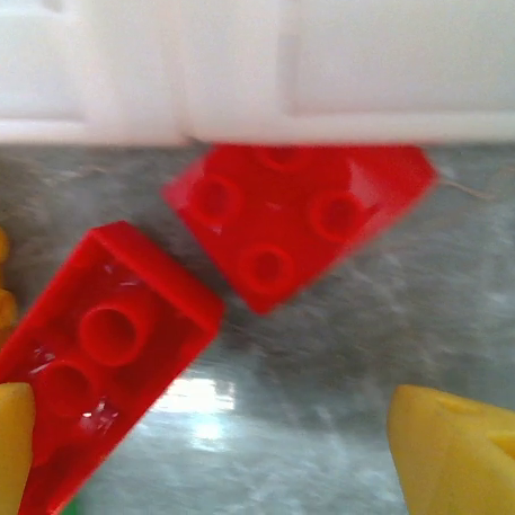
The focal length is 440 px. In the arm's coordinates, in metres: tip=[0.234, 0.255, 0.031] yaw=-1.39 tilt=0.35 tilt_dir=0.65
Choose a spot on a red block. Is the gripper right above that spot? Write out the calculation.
Red block: pixel (122, 320)
Spot straight below the gripper: (225, 372)
Error right in the picture ≈ -0.019 m
Error up in the picture ≈ 0.019 m
Picture right, in the arm's axes = (cos(yaw), sin(yaw)) = (cos(-1.39), sin(-1.39)) = (0.180, -0.984)
Picture up, in the arm's axes = (-sin(yaw), cos(yaw)) = (0.984, 0.180)
Move = error right × picture right + error up × picture up = -0.019 × (0.180, -0.984) + 0.019 × (0.984, 0.180) = (0.015, 0.022) m
Goal = tip + move = (0.234, 0.255) + (0.015, 0.022) = (0.249, 0.277) m
Distance to move = √(0.015² + 0.022²) = 0.027 m
Lined up (within 0.02 m)? 0.027 ≥ 0.02, so no
